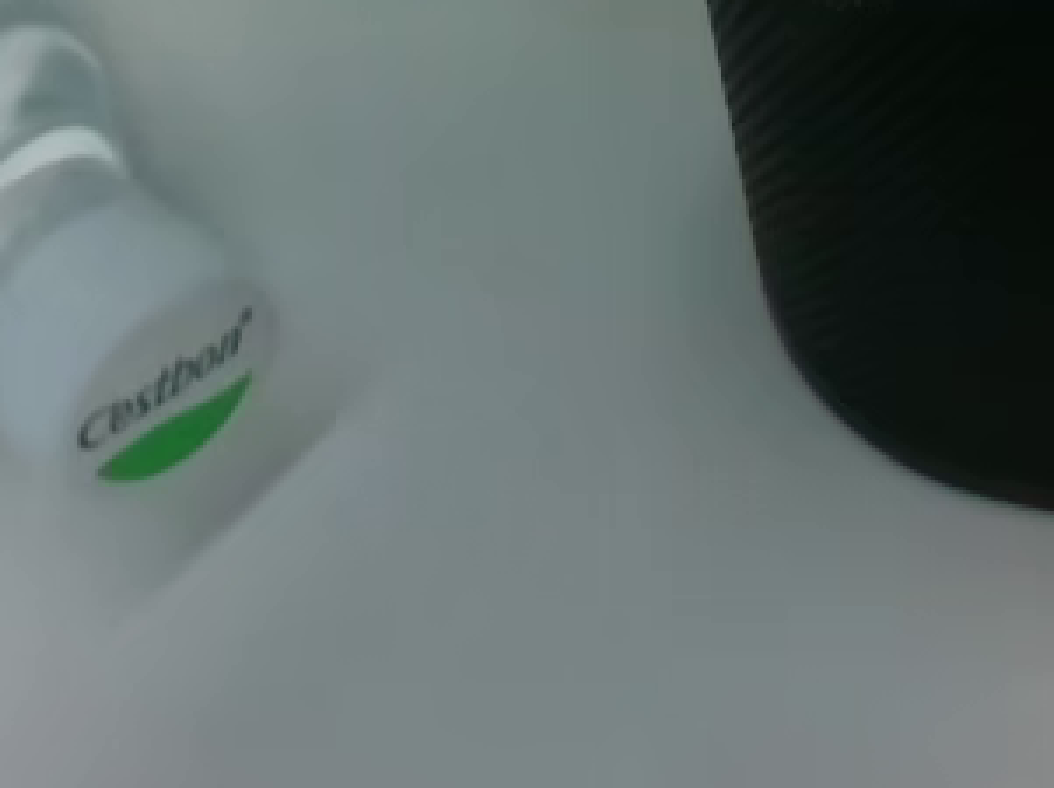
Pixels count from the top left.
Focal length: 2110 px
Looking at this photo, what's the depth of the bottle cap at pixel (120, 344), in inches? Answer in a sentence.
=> The bottle cap at pixel (120, 344) appears at a camera distance of 9.2in.
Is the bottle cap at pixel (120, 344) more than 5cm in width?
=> no
